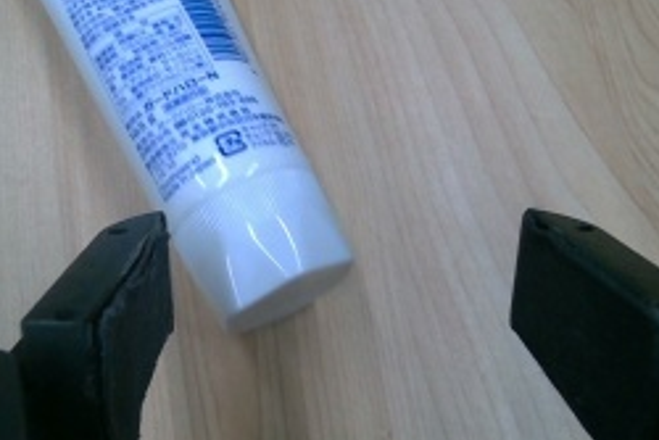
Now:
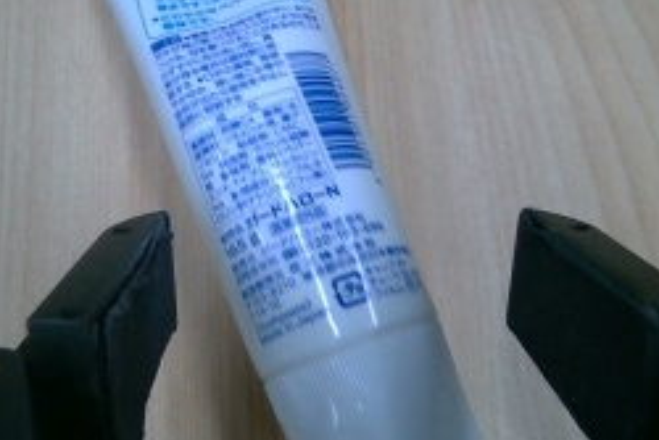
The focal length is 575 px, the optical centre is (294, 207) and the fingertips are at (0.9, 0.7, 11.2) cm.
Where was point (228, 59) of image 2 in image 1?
out of view
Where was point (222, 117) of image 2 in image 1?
[119, 33]
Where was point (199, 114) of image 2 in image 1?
[99, 34]
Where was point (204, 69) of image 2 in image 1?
[102, 0]
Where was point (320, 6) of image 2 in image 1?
out of view
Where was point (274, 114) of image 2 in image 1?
[162, 25]
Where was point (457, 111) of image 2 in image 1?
[329, 32]
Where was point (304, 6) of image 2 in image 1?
out of view
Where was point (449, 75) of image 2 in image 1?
[321, 4]
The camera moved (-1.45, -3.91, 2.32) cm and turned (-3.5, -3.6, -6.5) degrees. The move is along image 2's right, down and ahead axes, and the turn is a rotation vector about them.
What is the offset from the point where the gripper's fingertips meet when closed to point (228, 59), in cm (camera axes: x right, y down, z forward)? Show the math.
In image 1: out of view, so can't triangulate
Depth ≈ 13.1 cm
Right of the camera = (x - centre x) × depth / focal length = (228 - 294) × 13.1 / 575 = -1.5 cm
Down from the camera = (y - centre y) × depth / focal length = (59 - 207) × 13.1 / 575 = -3.4 cm
From the fingertips = (right, down, depth) - fingertips = (-1.5, -3.4, 13.1) - (0.9, 0.7, 11.2) = (-2.4, -4.1, 1.9) cm
Between the fingers? no
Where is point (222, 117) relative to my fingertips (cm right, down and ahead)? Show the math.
In image 1: (119, 33)
Lens distortion: small
Without the rotation = (119, 33) rotated by (3.5, 3.6, 6.5) degrees = (177, -20)
Disparity in y = -20 - 117 = -137 px
Pixels from centre = -20 - 207 = -227 px
Depth = (focal length × move down - pixels from centre × move ahead) / disparity = (575 × (-3.91) - (-227) × 2.32) / (-137) = (-2248.25 - (-526.64)) / (-137) = -1721.61 / (-137) = 12.6 cm
Right of the camera = (x - centre x) × depth / focal length = (222 - 294) × 12.6 / 575 = -1.6 cm
Down from the camera = (y - centre y) × depth / focal length = (117 - 207) × 12.6 / 575 = -2.0 cm
From the fingertips = (right, down, depth) - fingertips = (-1.6, -2.0, 12.6) - (0.9, 0.7, 11.2) = (-2.5, -2.7, 1.4) cm
Between the fingers? no
